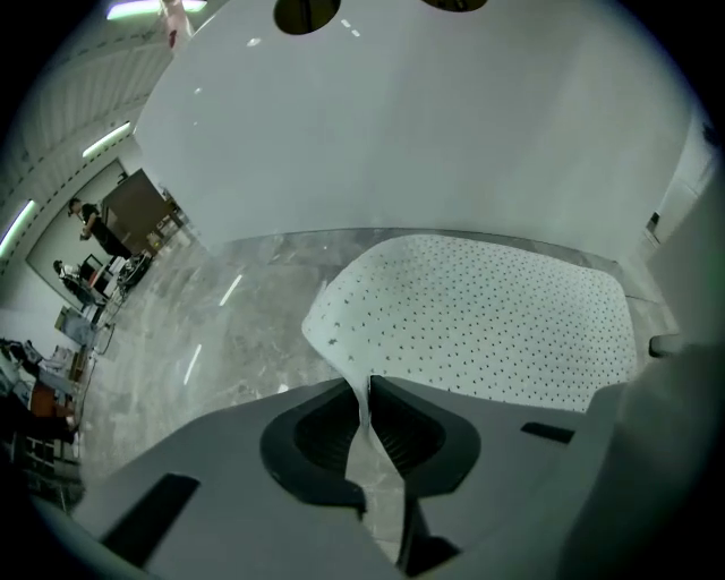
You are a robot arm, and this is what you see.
### Tell me how far into the scene the spot at (279,332) sits, measured from the camera. Measure in inches.
11.3 in

### Along the viewing direction, how far away is the spot at (344,220) in inches?
15.1 in

### What is the depth value of the spot at (344,177) in inches?
11.7 in

### Distance from camera to the spot at (276,293): does it exceed 8 in? Reply YES or NO.
YES

### What is the direct line distance between the spot at (334,160) and the spot at (344,177) in inches?
1.5 in

### Please report the distance between the lens and the spot at (289,323). Measure in inches.
11.5 in

